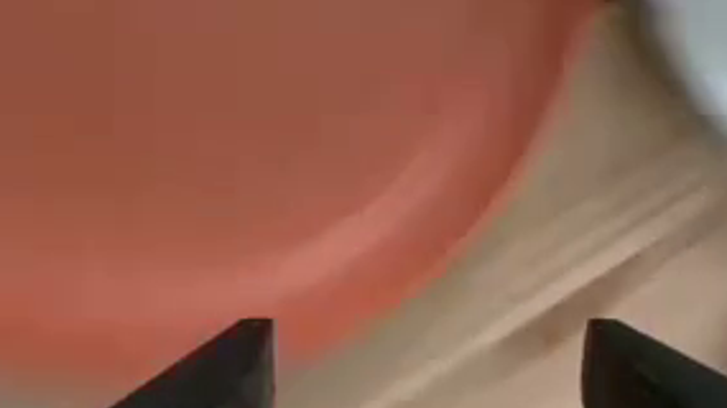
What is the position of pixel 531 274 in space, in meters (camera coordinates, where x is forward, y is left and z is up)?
(0.283, -0.058, -0.024)

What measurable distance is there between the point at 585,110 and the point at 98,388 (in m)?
0.17

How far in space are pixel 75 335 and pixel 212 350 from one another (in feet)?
0.41

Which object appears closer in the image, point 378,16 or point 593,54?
point 378,16

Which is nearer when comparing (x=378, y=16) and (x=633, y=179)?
(x=378, y=16)

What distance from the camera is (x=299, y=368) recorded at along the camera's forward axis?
9.71 inches

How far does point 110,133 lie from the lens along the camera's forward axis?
199 millimetres

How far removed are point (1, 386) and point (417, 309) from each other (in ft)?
0.40

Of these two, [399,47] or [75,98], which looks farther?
[399,47]

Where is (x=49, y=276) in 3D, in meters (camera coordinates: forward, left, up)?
(0.202, 0.077, -0.018)

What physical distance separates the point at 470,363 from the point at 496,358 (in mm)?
11

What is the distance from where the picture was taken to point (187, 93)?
0.675 feet

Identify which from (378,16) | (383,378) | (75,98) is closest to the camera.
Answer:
(75,98)

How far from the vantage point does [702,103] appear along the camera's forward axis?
274 mm

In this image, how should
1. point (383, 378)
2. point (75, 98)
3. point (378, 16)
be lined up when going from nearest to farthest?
point (75, 98)
point (378, 16)
point (383, 378)

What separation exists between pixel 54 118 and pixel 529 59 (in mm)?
135

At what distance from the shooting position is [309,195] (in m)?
0.23

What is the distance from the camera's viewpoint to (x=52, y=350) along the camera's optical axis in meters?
0.20

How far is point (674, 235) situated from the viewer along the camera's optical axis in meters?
0.31

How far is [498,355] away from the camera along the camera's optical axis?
28.5cm

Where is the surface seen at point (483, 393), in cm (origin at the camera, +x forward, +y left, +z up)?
(28.6, -4.2, -6.6)

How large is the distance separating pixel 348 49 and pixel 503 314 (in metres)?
0.11

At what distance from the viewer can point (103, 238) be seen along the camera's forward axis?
0.21m
